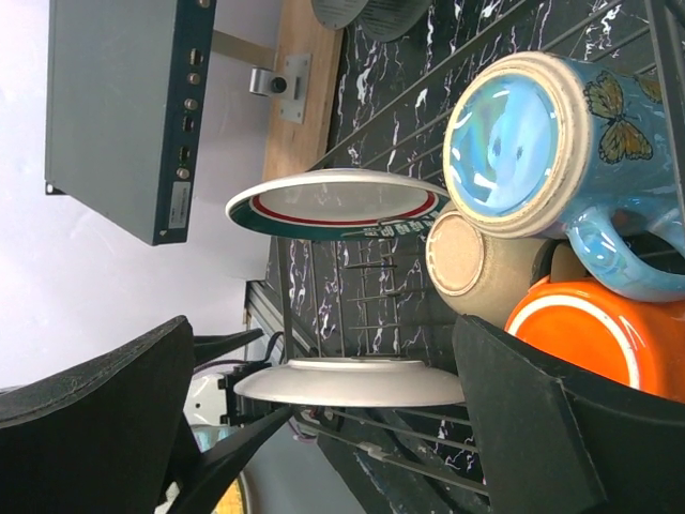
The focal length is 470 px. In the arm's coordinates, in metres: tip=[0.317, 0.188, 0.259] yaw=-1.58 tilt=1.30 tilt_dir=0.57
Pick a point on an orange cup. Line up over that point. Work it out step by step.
Orange cup: pixel (628, 339)
Spot straight below the gripper: (573, 306)
Error right in the image ≈ 0.023 m
Error up in the image ≈ -0.014 m
Image right, in the arm's axes = (cos(yaw), sin(yaw)) = (cos(-1.58), sin(-1.58)) = (-0.009, -1.000)
Image up, in the arm's axes = (-sin(yaw), cos(yaw)) = (1.000, -0.009)
Move = error right × image right + error up × image up = 0.023 × (-0.009, -1.000) + (-0.014) × (1.000, -0.009) = (-0.014, -0.023) m
New position = tip + move = (0.317, 0.188) + (-0.014, -0.023) = (0.303, 0.165) m
Length of the move = √((-0.014)² + (-0.023)²) = 0.027 m
Lined up already (within 0.02 m)? 0.027 ≥ 0.02, so no
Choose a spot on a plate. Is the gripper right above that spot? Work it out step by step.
Plate: pixel (329, 203)
Spot straight below the gripper: (573, 306)
Error right in the image ≈ -0.243 m
Error up in the image ≈ 0.089 m
Image right, in the arm's axes = (cos(yaw), sin(yaw)) = (cos(-1.58), sin(-1.58)) = (-0.009, -1.000)
Image up, in the arm's axes = (-sin(yaw), cos(yaw)) = (1.000, -0.009)
Move = error right × image right + error up × image up = -0.243 × (-0.009, -1.000) + 0.089 × (1.000, -0.009) = (0.091, 0.242) m
New position = tip + move = (0.317, 0.188) + (0.091, 0.242) = (0.408, 0.430) m
Length of the move = √(0.091² + 0.242²) = 0.259 m
Lined up (within 0.02 m)? 0.259 ≥ 0.02, so no
